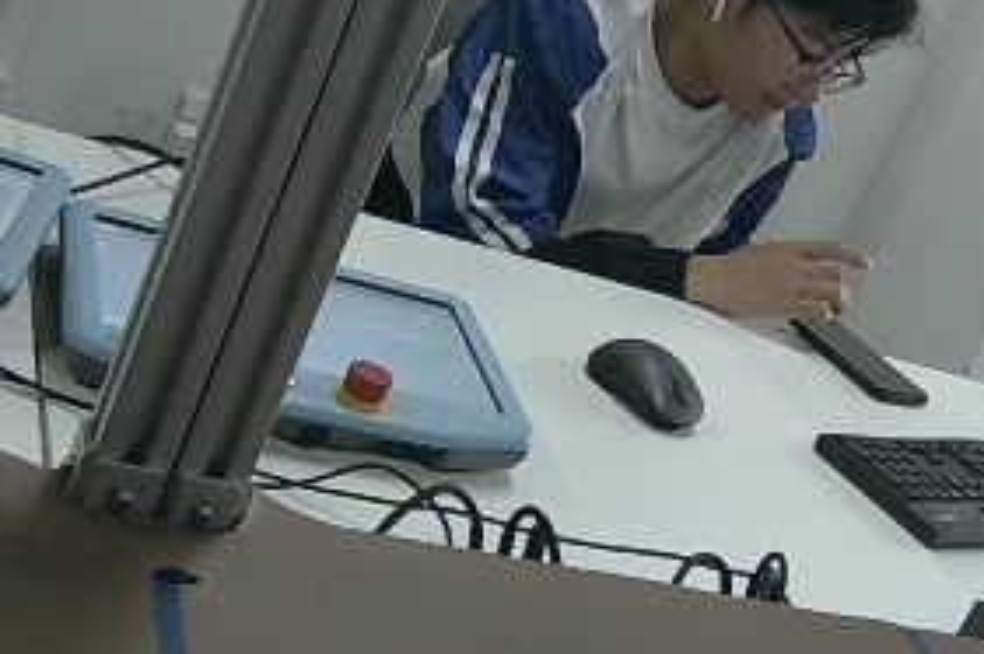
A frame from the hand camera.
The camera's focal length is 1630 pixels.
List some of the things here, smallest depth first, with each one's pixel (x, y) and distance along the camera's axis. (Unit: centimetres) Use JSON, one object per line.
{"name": "black computer mouse", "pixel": [642, 375], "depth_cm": 125.5}
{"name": "black smartphone", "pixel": [828, 337], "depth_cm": 161.9}

